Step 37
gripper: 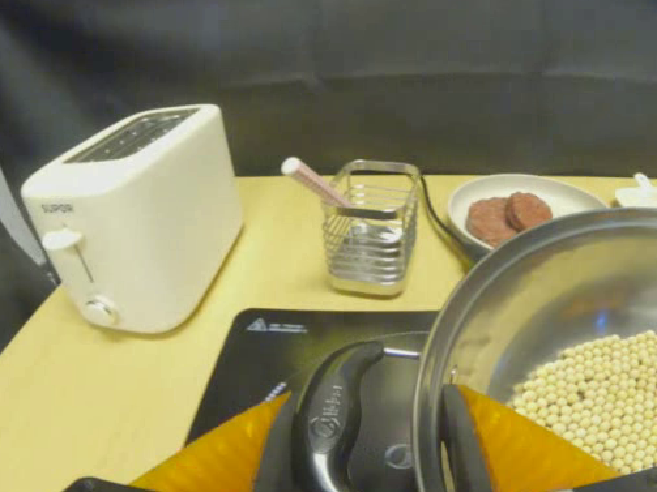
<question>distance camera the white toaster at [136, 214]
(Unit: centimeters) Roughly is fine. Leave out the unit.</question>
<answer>30</answer>
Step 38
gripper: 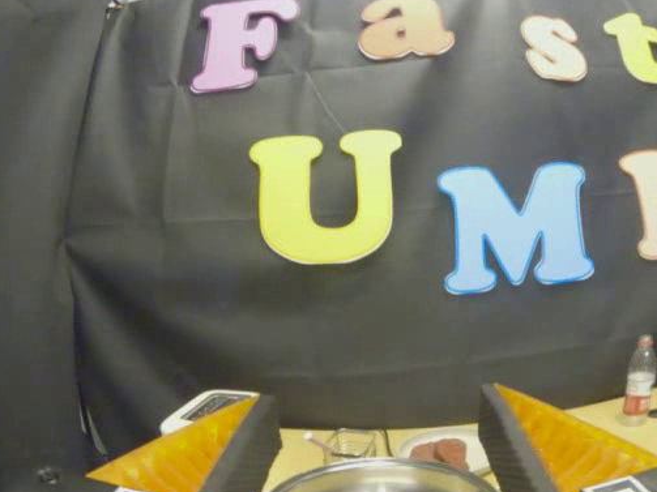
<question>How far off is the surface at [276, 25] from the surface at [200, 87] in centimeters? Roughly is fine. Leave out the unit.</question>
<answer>31</answer>
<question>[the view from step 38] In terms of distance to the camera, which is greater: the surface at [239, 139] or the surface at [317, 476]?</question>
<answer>surface at [239, 139]</answer>
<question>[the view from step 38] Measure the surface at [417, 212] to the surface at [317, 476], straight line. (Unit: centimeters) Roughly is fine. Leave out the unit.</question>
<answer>64</answer>
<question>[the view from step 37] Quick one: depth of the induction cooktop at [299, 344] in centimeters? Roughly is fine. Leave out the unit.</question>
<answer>29</answer>
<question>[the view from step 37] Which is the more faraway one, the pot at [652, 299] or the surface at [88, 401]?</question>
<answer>surface at [88, 401]</answer>
